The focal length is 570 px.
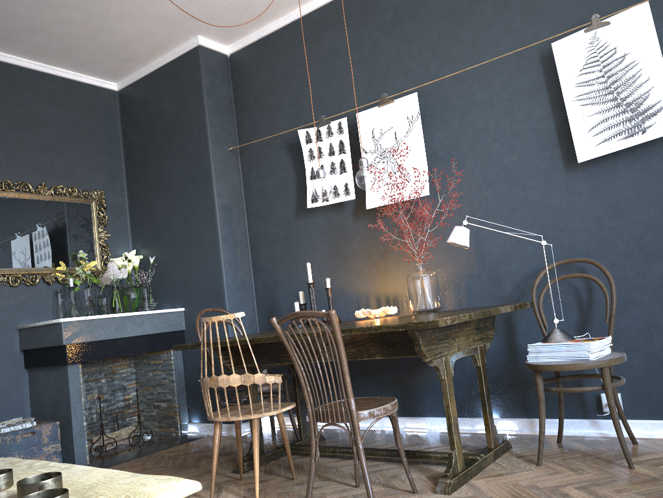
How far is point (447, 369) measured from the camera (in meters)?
2.54

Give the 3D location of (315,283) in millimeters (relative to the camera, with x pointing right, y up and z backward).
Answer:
(-113, -178, -4108)

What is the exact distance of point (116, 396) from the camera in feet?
15.0

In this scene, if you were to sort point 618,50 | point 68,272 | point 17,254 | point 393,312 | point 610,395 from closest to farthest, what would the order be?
point 610,395 < point 618,50 < point 393,312 < point 17,254 < point 68,272

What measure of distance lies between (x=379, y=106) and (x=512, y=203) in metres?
1.06

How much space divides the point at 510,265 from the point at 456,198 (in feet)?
1.70

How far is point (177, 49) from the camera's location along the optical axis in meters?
4.52

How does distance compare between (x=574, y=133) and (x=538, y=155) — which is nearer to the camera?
(x=574, y=133)

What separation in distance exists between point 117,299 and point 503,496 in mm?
3203

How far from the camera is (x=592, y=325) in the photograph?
2999 mm

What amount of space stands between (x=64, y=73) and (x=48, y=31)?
0.64 metres

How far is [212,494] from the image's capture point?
2650mm

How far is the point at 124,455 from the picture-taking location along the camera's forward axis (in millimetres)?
3913

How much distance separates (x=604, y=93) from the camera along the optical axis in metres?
2.88

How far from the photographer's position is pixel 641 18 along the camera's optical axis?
2.78 m

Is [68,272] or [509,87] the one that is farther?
[68,272]

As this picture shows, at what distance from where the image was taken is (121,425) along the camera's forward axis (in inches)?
180

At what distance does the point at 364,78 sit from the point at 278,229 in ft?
4.12

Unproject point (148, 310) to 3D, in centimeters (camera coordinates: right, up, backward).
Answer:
(-143, -41, -448)

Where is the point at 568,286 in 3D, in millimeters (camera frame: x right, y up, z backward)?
(1269, -150, -3071)

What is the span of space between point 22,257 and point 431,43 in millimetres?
3214

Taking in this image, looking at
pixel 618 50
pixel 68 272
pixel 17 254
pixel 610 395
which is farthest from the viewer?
pixel 68 272
